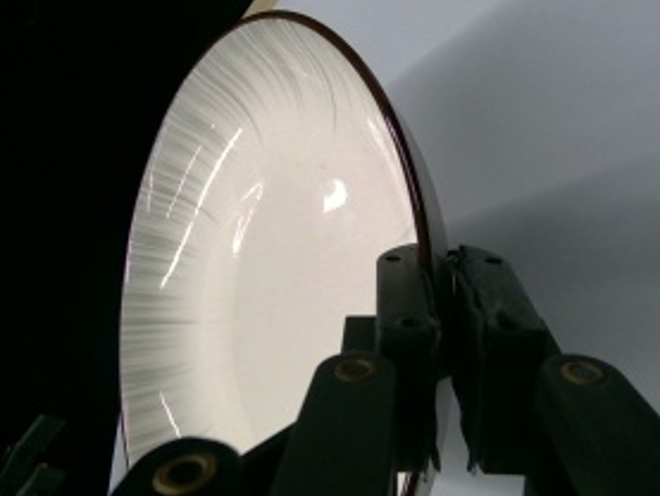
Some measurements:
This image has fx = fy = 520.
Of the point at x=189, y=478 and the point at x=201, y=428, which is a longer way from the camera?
the point at x=201, y=428

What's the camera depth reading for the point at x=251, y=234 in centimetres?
approximately 19.5 cm

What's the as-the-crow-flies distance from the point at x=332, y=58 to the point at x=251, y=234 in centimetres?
approximately 7.6 cm

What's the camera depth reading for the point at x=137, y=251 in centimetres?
approximately 21.9 cm

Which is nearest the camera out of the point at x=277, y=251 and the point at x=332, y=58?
the point at x=332, y=58

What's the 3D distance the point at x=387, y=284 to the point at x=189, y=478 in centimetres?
approximately 4.2 cm

